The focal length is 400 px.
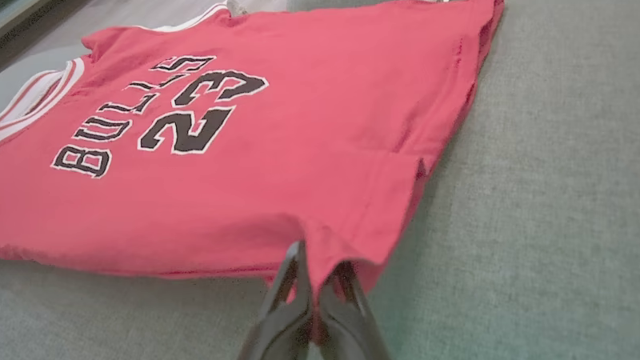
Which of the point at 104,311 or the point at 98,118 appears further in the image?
the point at 98,118

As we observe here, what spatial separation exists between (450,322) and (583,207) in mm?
77

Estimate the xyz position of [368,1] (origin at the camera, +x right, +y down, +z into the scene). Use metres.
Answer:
(0.061, -0.223, 0.521)

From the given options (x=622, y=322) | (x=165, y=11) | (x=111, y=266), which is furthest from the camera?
(x=165, y=11)

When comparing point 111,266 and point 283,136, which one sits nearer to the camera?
point 111,266

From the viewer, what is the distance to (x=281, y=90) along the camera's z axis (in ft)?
0.89

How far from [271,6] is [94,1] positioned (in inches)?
50.63

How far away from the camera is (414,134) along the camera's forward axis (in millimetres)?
210

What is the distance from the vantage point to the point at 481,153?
0.656ft

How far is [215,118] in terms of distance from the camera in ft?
0.87

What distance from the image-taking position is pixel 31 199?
255 mm

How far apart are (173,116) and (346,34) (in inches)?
5.64

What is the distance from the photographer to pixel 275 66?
301 mm

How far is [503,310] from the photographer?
14.5cm

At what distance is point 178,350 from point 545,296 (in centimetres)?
15.4

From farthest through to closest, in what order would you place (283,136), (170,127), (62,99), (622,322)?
(62,99) > (170,127) > (283,136) > (622,322)

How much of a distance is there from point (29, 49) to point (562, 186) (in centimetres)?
236.2

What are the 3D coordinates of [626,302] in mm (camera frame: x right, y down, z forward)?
(110, 44, 137)

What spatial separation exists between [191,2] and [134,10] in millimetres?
343

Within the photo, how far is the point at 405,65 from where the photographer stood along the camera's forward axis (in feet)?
0.84

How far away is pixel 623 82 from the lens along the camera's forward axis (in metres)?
0.21

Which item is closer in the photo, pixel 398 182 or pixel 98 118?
pixel 398 182

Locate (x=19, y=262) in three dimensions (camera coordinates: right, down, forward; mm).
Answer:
(-191, 52, 240)
